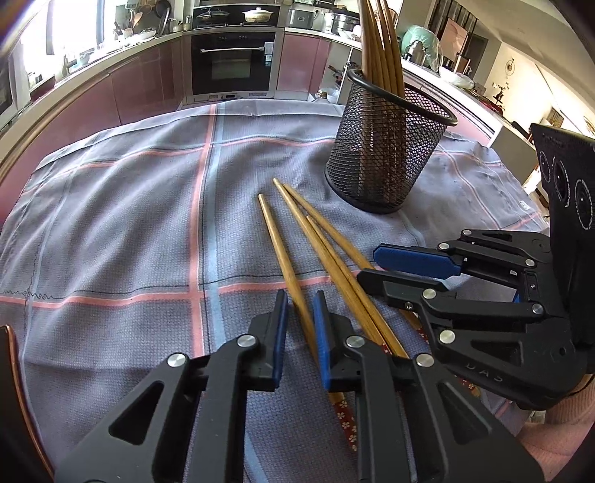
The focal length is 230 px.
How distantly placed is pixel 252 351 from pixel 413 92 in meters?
0.227

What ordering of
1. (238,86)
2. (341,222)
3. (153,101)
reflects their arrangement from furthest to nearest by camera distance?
(238,86) → (153,101) → (341,222)

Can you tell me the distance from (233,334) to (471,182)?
1.158ft

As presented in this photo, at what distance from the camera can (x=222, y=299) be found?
119 millimetres

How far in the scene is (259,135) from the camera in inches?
8.57

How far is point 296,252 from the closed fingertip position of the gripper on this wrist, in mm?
32

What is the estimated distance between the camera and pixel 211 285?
4.83 inches

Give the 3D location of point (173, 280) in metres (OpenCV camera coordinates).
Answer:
(-0.075, 0.024, 0.120)

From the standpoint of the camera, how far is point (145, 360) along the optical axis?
88 mm

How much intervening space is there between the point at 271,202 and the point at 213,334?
0.102 meters

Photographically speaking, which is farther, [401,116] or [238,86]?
[238,86]

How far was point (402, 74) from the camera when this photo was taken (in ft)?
0.488

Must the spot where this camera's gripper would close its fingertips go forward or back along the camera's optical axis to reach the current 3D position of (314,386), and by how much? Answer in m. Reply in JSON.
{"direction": "back", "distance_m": 0.030}

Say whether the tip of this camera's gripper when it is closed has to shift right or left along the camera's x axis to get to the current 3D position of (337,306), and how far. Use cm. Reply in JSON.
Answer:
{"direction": "right", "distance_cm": 2.3}

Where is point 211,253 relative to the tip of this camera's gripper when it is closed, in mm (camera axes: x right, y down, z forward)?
(-55, -26, 6)

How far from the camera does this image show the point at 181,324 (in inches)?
4.18

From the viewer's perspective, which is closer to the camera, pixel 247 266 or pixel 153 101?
pixel 247 266

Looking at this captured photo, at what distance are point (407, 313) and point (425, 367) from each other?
0.076 m

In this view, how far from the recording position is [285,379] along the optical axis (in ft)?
0.331

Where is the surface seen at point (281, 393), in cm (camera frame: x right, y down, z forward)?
(-0.9, 7.7, 9.6)

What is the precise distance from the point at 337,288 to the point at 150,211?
0.143 meters

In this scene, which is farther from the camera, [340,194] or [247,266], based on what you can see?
[340,194]

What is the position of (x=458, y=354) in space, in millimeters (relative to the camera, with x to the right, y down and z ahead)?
(59, 43, 62)

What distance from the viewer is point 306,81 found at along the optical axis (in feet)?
6.275

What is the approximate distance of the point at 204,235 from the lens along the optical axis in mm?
142

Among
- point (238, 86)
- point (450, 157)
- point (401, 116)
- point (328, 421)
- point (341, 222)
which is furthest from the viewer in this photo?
point (238, 86)

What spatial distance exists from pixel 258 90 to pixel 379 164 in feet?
7.569
